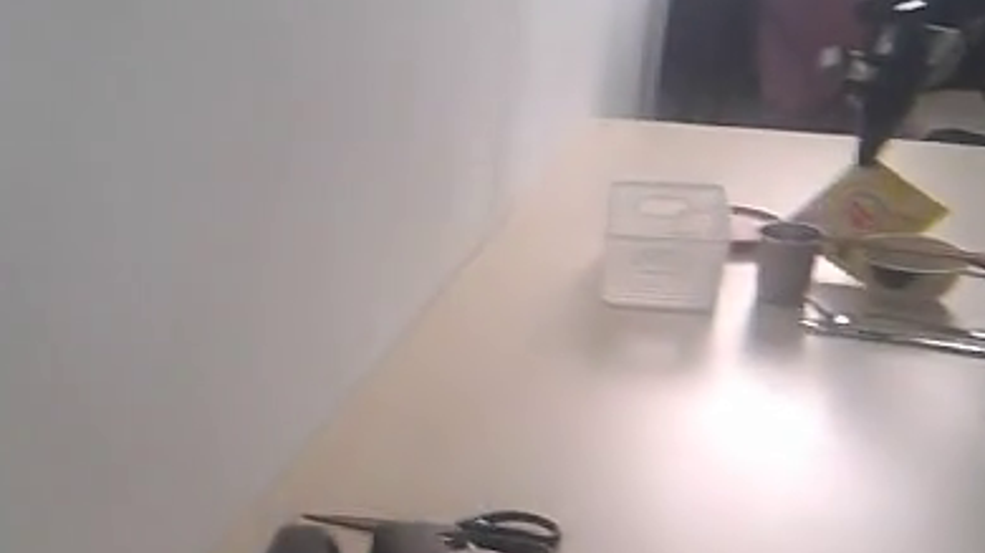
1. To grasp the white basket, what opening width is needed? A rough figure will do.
12 centimeters
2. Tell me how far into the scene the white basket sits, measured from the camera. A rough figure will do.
129 centimeters
